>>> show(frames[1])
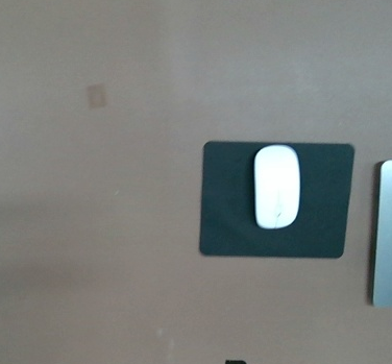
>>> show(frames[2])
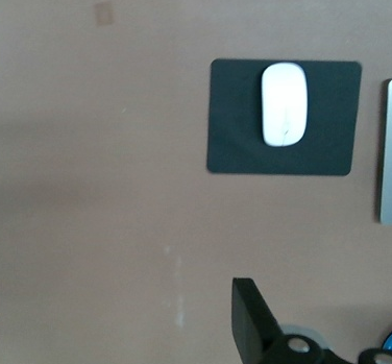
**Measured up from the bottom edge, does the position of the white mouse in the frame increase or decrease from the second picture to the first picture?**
decrease

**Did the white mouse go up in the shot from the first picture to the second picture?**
yes

